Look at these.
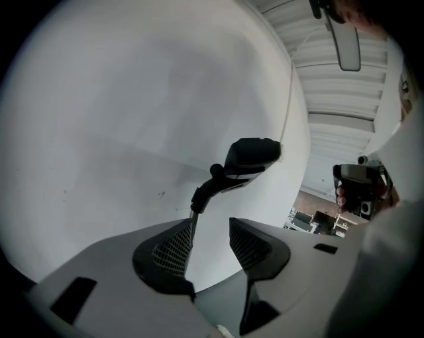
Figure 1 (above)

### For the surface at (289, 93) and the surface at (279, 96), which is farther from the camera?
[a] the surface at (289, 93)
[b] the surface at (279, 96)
[a] the surface at (289, 93)

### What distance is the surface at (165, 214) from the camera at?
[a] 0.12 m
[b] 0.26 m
[b] 0.26 m

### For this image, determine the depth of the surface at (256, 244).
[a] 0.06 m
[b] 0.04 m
[a] 0.06 m

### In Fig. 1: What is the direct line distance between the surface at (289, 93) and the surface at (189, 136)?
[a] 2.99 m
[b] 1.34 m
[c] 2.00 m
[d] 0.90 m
[d] 0.90 m

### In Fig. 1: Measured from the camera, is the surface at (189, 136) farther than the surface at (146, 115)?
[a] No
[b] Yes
[b] Yes

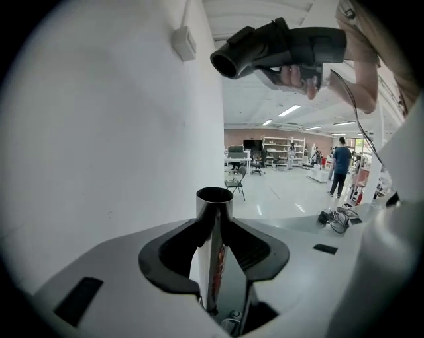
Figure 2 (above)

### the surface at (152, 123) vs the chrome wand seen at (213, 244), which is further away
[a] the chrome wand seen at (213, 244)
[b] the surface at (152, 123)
[b] the surface at (152, 123)

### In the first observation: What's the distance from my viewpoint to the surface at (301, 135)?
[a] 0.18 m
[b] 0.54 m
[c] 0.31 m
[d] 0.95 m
[d] 0.95 m

